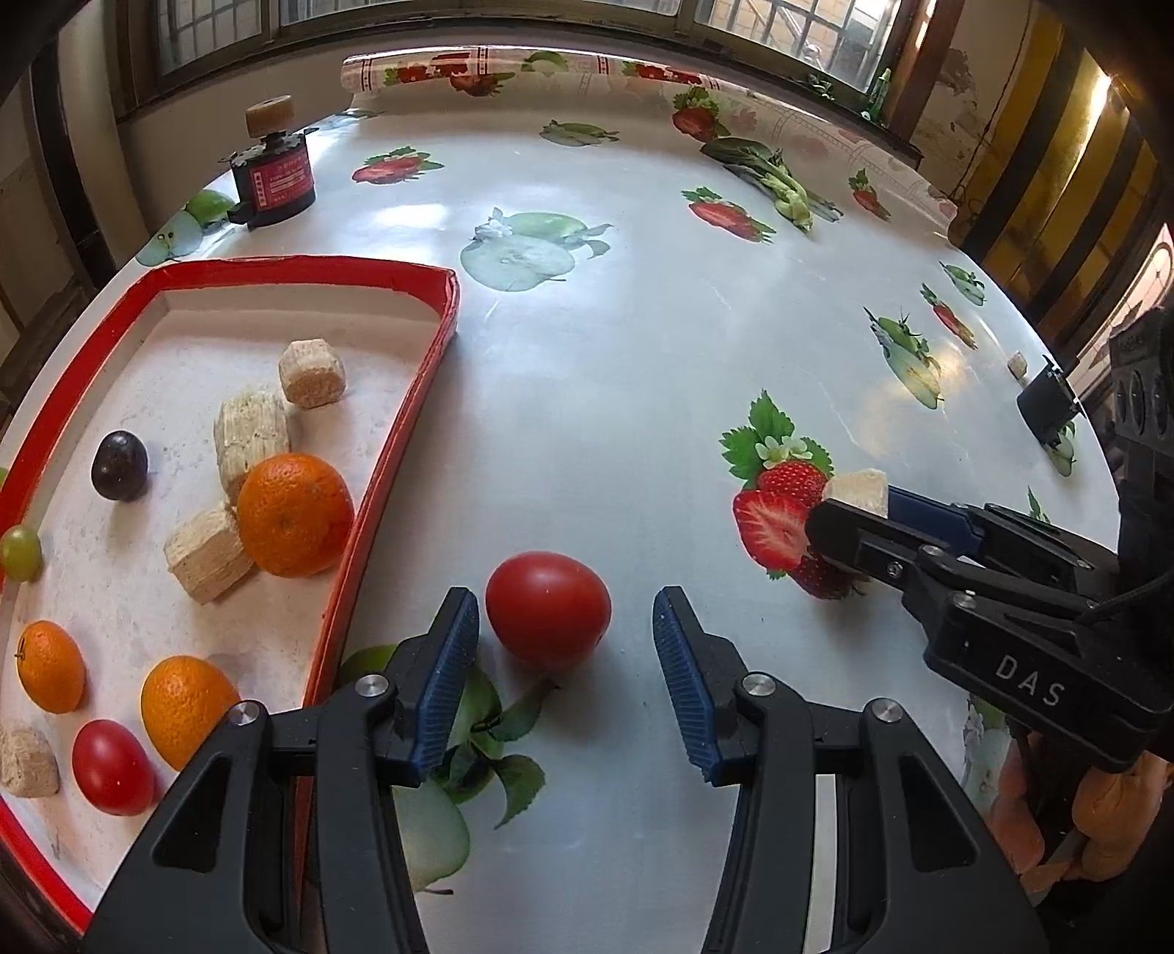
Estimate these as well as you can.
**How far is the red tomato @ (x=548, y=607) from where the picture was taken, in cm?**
10.8 cm.

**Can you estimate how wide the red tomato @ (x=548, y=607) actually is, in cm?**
3.2 cm.

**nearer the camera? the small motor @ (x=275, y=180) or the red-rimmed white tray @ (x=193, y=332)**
The red-rimmed white tray.

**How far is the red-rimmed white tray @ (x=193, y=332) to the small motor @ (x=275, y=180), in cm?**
12.9 cm.

